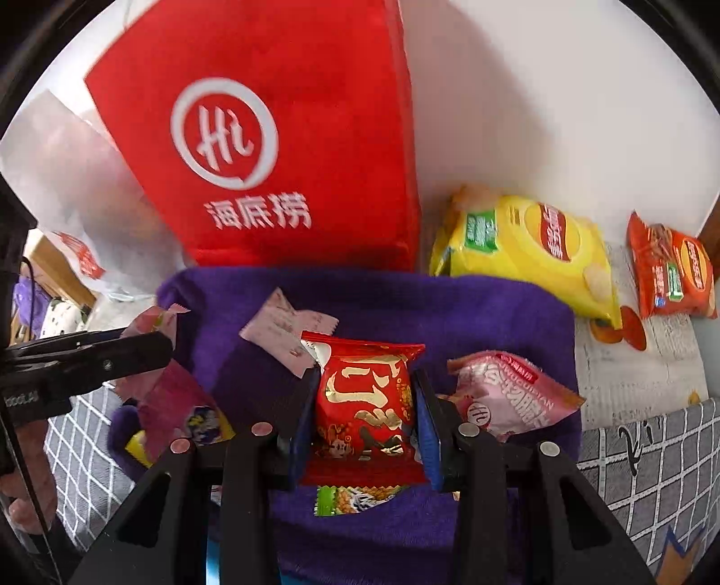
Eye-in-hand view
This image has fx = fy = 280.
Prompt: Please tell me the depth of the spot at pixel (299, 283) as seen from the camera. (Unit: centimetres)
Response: About 22.1 cm.

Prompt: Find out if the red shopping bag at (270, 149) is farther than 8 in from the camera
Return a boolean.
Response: False

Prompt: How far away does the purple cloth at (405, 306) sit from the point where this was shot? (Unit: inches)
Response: About 8.1 in.

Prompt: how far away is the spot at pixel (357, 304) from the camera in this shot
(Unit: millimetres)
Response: About 215 mm.

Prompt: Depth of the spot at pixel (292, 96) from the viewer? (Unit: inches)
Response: About 4.3 in.

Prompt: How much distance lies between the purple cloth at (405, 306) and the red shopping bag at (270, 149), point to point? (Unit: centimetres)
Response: About 14.3 cm.

